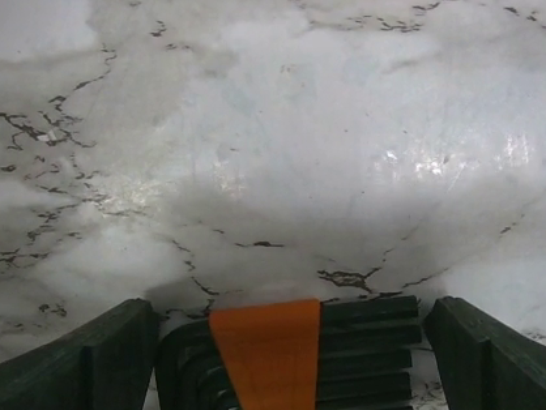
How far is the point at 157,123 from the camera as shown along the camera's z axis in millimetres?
149

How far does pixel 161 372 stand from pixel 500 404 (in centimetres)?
9.8

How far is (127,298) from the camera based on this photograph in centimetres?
15.5

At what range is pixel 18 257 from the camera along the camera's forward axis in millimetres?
157

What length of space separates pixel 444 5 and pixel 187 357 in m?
0.122

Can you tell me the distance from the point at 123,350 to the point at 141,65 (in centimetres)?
7.7

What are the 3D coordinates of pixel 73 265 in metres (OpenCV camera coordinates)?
(-0.059, 0.018, 0.155)

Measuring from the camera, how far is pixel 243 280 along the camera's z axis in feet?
0.497

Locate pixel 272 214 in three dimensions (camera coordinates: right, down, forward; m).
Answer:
(0.000, 0.003, 0.149)

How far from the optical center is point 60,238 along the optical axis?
0.155 metres

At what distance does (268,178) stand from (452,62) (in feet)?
0.197

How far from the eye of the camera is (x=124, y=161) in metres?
0.151

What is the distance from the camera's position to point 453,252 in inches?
5.71

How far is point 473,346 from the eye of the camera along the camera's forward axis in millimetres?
109

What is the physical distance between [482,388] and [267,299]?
6.8 centimetres

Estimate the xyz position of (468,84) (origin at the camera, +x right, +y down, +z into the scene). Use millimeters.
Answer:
(54, -33, 140)

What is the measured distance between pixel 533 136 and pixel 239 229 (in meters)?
0.087

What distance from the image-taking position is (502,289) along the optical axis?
5.70 inches
